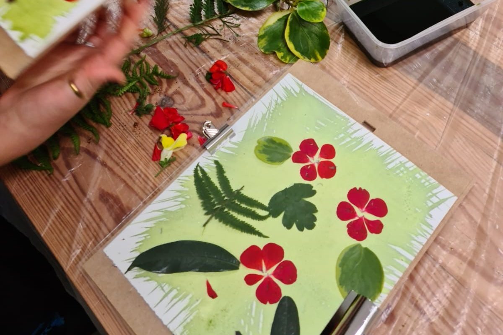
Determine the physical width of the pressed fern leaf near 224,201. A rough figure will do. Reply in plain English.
It measures about 42 mm.

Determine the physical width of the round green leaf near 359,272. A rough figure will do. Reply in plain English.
It measures about 36 mm.

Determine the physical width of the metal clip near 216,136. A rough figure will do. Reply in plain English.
It measures about 27 mm.

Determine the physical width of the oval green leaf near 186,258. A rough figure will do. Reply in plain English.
It measures about 23 mm.

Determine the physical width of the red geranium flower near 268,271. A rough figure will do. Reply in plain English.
It measures about 44 mm.

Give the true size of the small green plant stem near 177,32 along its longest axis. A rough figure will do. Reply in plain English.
Roughly 105 mm at its longest.

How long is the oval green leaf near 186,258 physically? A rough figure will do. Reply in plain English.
I make the oval green leaf near 186,258 about 78 mm.

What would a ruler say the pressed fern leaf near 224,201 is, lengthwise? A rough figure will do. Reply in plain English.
Best guess, 76 mm.

